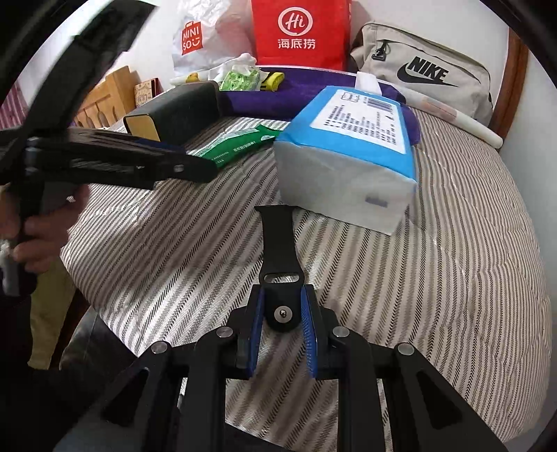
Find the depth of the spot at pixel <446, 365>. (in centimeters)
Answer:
Depth: 8.9 cm.
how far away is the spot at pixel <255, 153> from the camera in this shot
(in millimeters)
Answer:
Maybe 212 mm.
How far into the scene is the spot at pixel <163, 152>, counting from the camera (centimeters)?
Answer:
Around 11.0 cm.
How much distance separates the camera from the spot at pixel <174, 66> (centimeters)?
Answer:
Close to 44.1 cm.
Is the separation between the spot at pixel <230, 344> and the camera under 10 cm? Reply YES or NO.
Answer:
YES
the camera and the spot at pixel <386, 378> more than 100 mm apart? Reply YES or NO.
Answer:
NO
